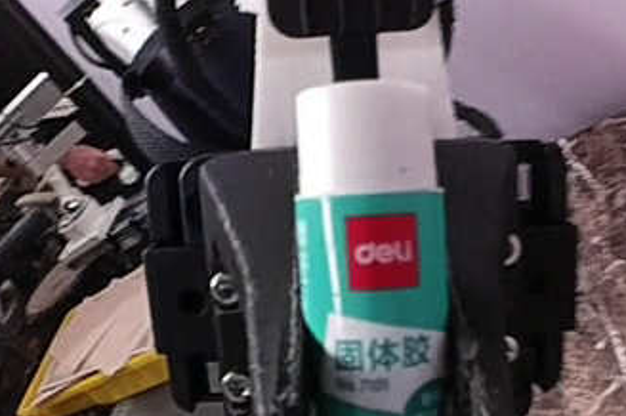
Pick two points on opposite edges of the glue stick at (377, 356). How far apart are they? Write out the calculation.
True size: about 1.5 cm
Opposite edges: (320, 360), (444, 352)
Size in pixels = sqrt((444 - 320)^2 + (360 - 352)^2) = 124 px
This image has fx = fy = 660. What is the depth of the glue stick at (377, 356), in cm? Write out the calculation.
Distance = focal length * true size / size in pixels = 660 * 1.5 / 124 = 8.0 cm
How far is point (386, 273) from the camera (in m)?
0.08
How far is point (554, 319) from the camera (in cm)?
16.0
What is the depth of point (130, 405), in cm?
88.7
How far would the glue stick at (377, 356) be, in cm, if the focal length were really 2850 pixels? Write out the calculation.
Distance = focal length * true size / size in pixels = 2850 * 1.5 / 124 = 34.5 cm
